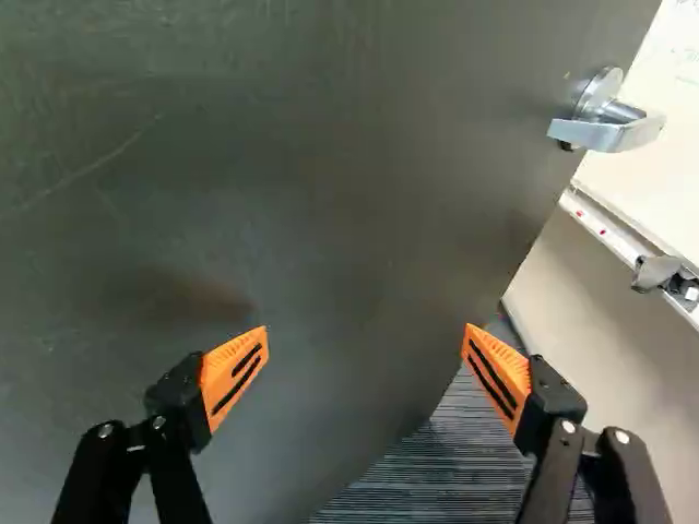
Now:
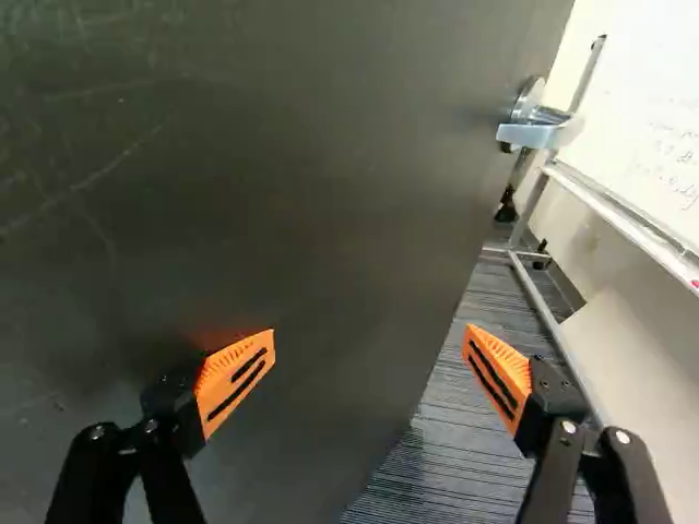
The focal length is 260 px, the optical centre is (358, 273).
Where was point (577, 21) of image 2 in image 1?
out of view
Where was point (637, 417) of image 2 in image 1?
[551, 332]
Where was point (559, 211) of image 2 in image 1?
hidden
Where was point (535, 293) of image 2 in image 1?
hidden
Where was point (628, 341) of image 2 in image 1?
[544, 273]
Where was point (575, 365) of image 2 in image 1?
[506, 300]
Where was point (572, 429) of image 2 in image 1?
on the gripper
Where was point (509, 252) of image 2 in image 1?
hidden
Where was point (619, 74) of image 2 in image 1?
hidden
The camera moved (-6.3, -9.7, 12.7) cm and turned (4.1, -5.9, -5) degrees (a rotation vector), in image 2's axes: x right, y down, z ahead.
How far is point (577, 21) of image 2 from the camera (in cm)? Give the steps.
Same point in image 1: out of view, so can't triangulate
Estimated depth ≈ 178.0 cm
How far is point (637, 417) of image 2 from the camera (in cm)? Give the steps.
Same point in image 1: (551, 332)
Lens distortion: too large to triangulate
Estimated depth ≈ 86.5 cm
